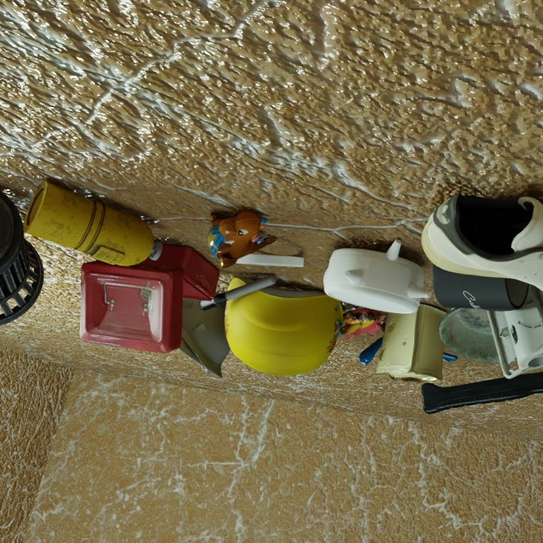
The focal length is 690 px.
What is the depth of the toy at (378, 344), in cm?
130.5
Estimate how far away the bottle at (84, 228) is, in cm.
89.8
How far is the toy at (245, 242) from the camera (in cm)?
86.3
